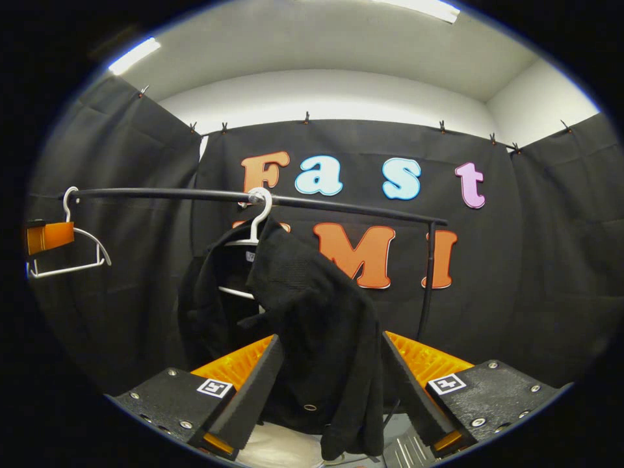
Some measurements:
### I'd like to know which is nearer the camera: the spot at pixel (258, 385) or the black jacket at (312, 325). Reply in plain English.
Comparing the spot at pixel (258, 385) and the black jacket at (312, 325), the smaller distance from the camera belongs to the spot at pixel (258, 385).

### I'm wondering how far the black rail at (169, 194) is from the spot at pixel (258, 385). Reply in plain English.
As the crow flies, the spot at pixel (258, 385) to the black rail at (169, 194) is 0.354 m.

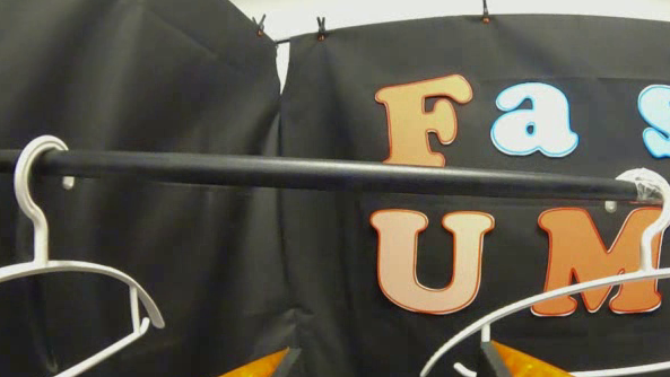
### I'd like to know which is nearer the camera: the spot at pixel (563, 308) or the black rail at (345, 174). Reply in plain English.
Comparing the spot at pixel (563, 308) and the black rail at (345, 174), the smaller distance from the camera belongs to the black rail at (345, 174).

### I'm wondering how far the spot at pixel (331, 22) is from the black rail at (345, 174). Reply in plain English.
As the crow flies, the black rail at (345, 174) to the spot at pixel (331, 22) is 1.384 m.

